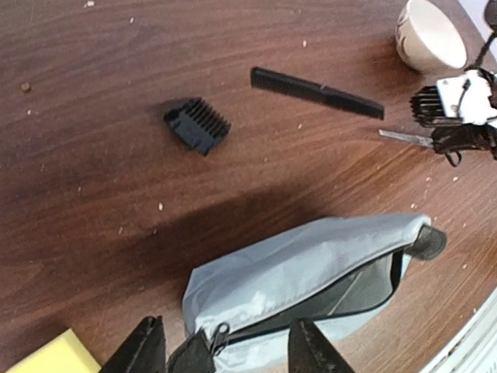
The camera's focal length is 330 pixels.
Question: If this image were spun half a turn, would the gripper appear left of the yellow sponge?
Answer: yes

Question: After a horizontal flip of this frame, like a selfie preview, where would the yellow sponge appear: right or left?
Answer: right

